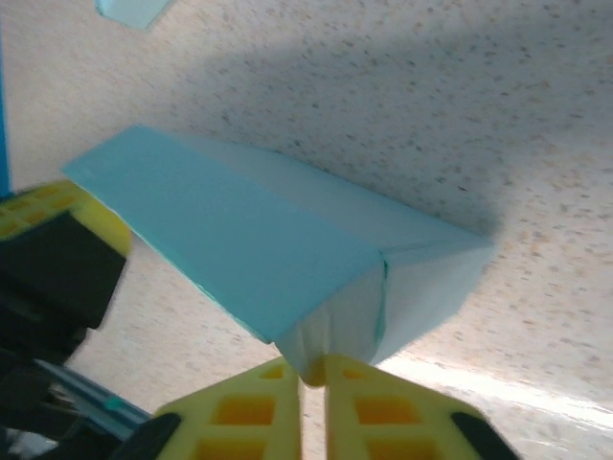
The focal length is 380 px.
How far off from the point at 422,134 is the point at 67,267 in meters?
0.181

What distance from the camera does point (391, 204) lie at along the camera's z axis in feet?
0.647

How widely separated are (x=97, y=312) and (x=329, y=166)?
150 mm

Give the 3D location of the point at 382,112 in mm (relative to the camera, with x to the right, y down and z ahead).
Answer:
(43, -69, 213)

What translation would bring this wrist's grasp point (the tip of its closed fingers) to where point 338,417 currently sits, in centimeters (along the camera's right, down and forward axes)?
(0.4, -0.4, -3.2)

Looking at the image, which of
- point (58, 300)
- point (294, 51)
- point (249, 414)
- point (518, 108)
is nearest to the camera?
point (249, 414)

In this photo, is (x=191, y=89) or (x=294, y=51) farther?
(x=191, y=89)

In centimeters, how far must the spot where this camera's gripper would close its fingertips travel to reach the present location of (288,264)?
2.8

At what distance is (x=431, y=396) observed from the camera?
6.8cm

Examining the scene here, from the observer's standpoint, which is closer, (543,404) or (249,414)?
(249,414)

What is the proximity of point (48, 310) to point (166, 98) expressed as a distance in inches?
8.86

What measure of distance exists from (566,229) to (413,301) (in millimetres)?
94

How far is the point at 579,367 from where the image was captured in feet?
0.556

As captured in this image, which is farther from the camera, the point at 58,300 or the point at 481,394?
the point at 481,394

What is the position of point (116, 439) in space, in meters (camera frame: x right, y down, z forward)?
(-0.217, 0.232, 0.420)

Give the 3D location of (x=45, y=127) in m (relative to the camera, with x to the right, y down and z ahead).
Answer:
(-0.328, -0.132, 0.464)

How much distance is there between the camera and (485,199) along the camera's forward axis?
0.187m

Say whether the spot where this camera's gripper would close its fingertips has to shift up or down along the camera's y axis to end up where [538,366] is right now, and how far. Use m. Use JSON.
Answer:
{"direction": "down", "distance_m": 0.029}

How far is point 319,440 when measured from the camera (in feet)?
0.846

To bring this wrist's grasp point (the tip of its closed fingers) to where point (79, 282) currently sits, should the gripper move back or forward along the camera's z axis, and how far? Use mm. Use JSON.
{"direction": "forward", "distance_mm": 66}

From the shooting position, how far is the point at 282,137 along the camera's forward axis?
25.6 cm

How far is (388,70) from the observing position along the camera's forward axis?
0.210 m

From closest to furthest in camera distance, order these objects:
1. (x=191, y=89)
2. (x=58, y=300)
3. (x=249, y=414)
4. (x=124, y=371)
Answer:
1. (x=249, y=414)
2. (x=58, y=300)
3. (x=191, y=89)
4. (x=124, y=371)

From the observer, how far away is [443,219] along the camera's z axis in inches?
7.82

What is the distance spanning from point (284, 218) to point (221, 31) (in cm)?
23.3

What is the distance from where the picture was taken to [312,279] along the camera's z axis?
90mm

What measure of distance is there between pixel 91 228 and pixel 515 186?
0.637ft
